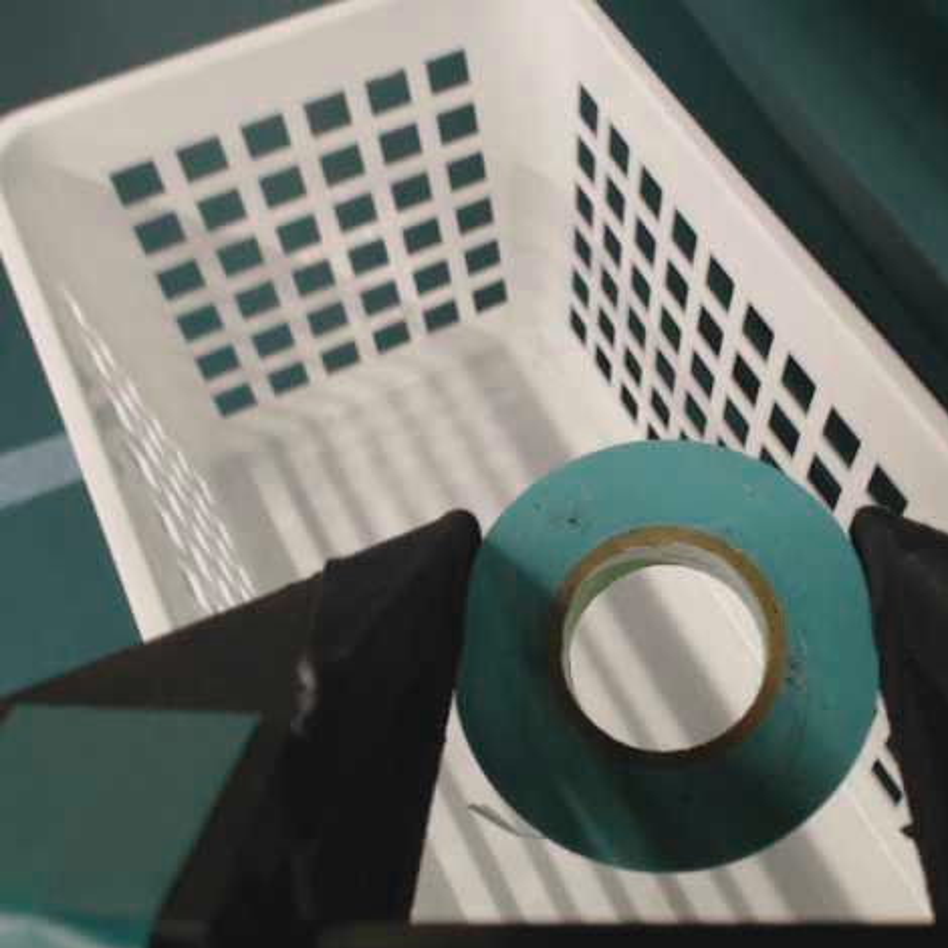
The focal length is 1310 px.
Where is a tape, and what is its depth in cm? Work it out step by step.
Pixel: (666, 815)
Edge pixels: (667, 440), (667, 872)
Apparent span = 872 - 440 = 432 px
True span: about 4.9 cm
Distance = focal length * true span / apparent span = 1310 * 4.9 / 432 = 14.9 cm
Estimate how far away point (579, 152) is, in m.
0.328
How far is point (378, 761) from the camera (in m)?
0.124
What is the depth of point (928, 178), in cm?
38.9
